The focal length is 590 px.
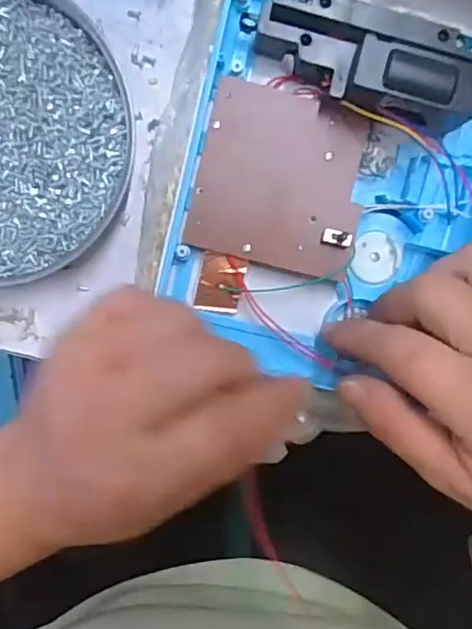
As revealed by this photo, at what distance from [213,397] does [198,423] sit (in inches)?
0.41

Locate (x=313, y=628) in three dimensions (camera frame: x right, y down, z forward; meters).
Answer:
(0.034, 0.136, 0.249)

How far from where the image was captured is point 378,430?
0.231 m

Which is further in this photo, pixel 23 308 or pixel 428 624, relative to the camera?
pixel 428 624

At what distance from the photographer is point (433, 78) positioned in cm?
23.0

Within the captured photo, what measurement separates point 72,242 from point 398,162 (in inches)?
6.20

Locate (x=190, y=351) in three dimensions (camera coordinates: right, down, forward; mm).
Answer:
(-16, 13, 210)

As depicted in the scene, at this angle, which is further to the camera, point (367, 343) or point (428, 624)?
point (428, 624)

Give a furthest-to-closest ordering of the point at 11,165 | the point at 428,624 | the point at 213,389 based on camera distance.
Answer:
1. the point at 428,624
2. the point at 11,165
3. the point at 213,389

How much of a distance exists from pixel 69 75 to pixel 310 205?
0.129 metres

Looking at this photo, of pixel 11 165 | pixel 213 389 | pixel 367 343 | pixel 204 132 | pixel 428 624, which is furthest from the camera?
pixel 428 624

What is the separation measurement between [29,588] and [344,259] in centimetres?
28.5

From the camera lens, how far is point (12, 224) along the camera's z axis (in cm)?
29.0

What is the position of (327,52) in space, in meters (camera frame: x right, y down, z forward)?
(0.037, -0.105, 0.243)

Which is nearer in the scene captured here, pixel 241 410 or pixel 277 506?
pixel 241 410

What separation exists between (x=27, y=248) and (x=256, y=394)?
0.475 ft

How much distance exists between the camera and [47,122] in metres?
0.291

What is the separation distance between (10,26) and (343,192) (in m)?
0.172

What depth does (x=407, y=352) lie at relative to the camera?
219 millimetres

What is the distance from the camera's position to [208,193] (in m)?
0.262

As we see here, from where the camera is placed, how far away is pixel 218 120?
259mm

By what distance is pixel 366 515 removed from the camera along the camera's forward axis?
0.530 metres

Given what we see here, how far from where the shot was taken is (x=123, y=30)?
0.293m
